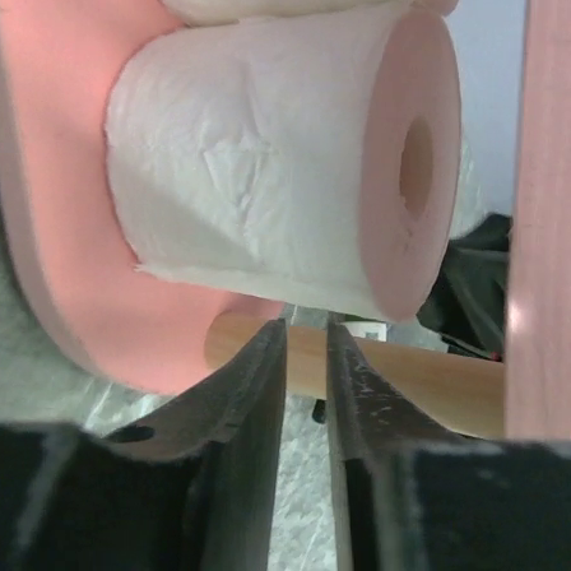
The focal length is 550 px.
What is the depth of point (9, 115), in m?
0.169
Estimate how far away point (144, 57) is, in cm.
20.0
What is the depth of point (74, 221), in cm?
19.2
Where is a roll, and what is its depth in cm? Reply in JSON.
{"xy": [283, 121], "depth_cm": 16.7}
